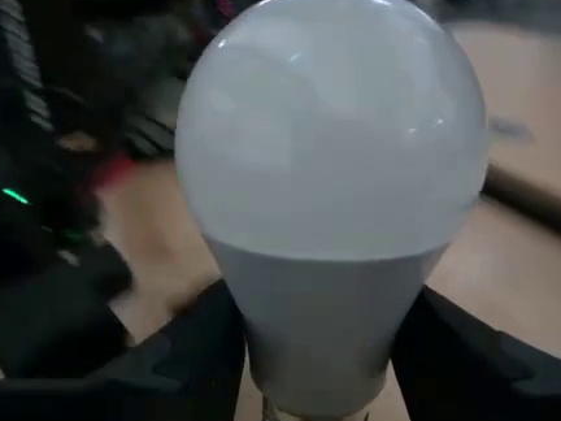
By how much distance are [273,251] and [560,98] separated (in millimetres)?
995

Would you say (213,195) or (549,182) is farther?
(549,182)

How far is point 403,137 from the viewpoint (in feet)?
0.218

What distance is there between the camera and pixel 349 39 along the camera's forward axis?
68 millimetres

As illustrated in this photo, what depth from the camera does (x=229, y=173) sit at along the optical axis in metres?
0.071

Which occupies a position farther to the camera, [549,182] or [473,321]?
[549,182]

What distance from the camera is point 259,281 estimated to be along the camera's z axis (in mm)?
77

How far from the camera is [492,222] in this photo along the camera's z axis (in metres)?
0.479

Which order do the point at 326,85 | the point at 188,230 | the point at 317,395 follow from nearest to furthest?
the point at 326,85 → the point at 317,395 → the point at 188,230

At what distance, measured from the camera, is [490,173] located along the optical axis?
584 mm

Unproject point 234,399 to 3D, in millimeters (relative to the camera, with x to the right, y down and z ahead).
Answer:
(-10, 41, 90)

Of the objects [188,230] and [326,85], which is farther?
[188,230]

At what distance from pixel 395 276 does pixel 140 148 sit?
605 millimetres

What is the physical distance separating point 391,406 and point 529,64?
3.681 feet

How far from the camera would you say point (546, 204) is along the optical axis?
0.506 m

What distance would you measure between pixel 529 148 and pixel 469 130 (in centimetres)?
68.1

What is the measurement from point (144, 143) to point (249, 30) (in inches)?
22.93

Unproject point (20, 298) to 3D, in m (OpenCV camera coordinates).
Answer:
(-0.123, 0.041, 0.195)

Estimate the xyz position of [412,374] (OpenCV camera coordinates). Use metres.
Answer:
(0.027, 0.034, 0.087)

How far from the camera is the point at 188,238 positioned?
488 mm

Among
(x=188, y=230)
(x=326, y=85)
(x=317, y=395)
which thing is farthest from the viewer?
(x=188, y=230)

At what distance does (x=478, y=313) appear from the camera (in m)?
0.359

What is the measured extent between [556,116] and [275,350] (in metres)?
0.859
